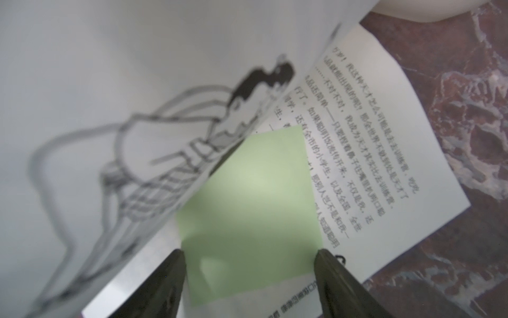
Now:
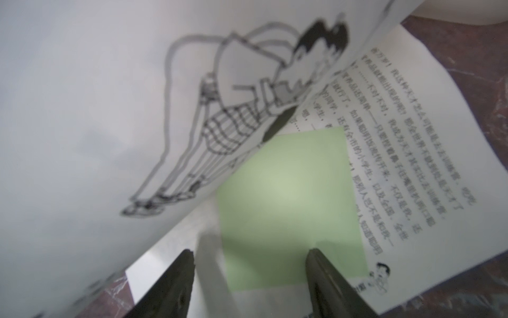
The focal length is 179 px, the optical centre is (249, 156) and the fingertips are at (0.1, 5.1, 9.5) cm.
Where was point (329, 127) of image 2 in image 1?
[287, 127]
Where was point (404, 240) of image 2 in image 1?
[358, 231]
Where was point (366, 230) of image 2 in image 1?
[324, 226]
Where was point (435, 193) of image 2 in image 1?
[386, 185]
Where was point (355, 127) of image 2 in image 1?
[314, 125]
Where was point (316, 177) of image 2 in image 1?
[277, 180]
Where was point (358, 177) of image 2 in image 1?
[316, 176]
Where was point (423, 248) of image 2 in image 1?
[374, 236]
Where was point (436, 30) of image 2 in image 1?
[386, 26]
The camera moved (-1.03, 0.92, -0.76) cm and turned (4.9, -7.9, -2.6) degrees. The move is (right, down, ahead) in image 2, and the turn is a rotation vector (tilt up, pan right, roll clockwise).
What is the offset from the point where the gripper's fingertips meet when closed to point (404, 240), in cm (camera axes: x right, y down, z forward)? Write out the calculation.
Match in image 1: (358, 231)
Lens distortion: small
Corrected for the turn = (358, 231) rotated by (-4.9, 7.9, 2.6) degrees = (397, 265)
Disparity in y = 265 - 240 = 25 px
Pixels from centre = 265 - 156 = 109 px
Depth = (focal length * move down - pixels from centre * move ahead) / disparity = (179 * 0.92 - 109 * (-0.76)) / 25 = (164.68 - (-82.84)) / 25 = 247.52 / 25 = 9.9 cm
Right of the camera: about 8.6 cm
Down from the camera: about 4.4 cm
From the fingertips = (right, down, depth) - fingertips = (8.6, 4.4, 9.9) - (0.1, 5.1, 9.5) = (8.5, -0.7, 0.4) cm
Would closing now pinch that exact spot? no
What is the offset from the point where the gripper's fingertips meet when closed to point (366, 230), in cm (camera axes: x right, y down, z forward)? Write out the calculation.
Match in image 1: (324, 226)
Lens distortion: small
Corrected for the turn = (324, 226) rotated by (-4.9, 7.9, 2.6) degrees = (355, 255)
Disparity in y = 255 - 230 = 25 px
Pixels from centre = 255 - 156 = 99 px
Depth = (focal length * move down - pixels from centre * move ahead) / disparity = (179 * 0.92 - 99 * (-0.76)) / 25 = (164.68 - (-75.24)) / 25 = 239.92 / 25 = 9.6 cm
Right of the camera: about 6.3 cm
Down from the camera: about 3.7 cm
From the fingertips = (right, down, depth) - fingertips = (6.3, 3.7, 9.6) - (0.1, 5.1, 9.5) = (6.2, -1.4, 0.1) cm
Would closing now pinch that exact spot? no
